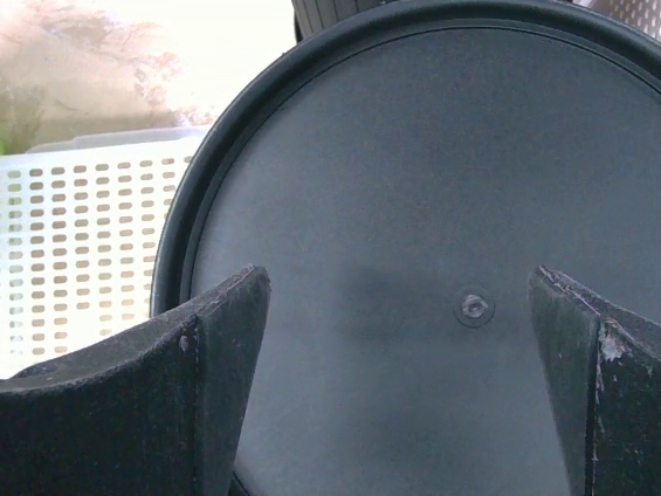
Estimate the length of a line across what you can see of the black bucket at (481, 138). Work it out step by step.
True size ≈ 17.5 cm
Edges: (362, 14), (556, 438)
Apparent size = √((556 - 362)² + (438 - 14)²) = 466 px
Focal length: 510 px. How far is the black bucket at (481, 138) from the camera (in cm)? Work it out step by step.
Distance from the camera = focal length × true size / apparent size = 510 × 17.5 / 466 = 19.2 cm
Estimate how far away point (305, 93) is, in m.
0.197
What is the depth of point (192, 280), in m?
0.192
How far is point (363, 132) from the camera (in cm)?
19.6
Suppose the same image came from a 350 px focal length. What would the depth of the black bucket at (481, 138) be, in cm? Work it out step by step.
Distance from the camera = focal length × true size / apparent size = 350 × 17.5 / 466 = 13.1 cm
